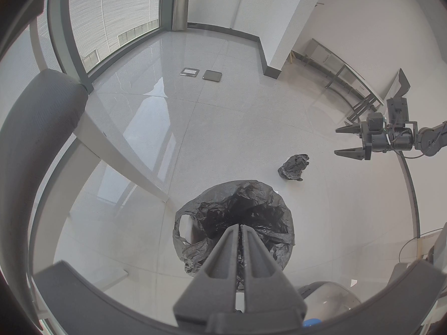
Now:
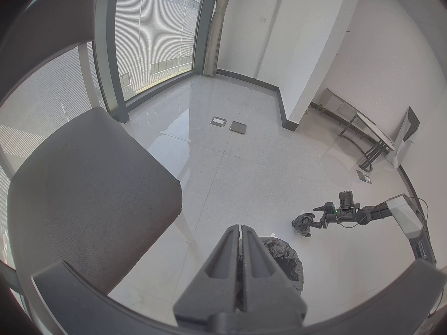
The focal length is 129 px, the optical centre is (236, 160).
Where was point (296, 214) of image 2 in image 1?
[283, 160]
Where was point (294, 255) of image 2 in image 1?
[280, 201]
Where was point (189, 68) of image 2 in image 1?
[156, 26]
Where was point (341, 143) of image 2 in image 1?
[328, 96]
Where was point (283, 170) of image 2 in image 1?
[265, 116]
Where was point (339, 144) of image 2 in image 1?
[327, 96]
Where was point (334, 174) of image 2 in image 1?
[321, 123]
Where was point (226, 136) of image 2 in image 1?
[199, 85]
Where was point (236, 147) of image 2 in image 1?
[210, 95]
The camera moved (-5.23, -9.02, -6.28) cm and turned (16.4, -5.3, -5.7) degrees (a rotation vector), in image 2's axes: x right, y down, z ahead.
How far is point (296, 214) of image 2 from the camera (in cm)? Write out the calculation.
In image 1: (283, 160)
Lens distortion: too large to triangulate
Depth by eye ≈ 64.6 cm
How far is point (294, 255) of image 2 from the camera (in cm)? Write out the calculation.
In image 1: (280, 201)
Lens distortion: too large to triangulate
Depth by eye ≈ 29.4 cm
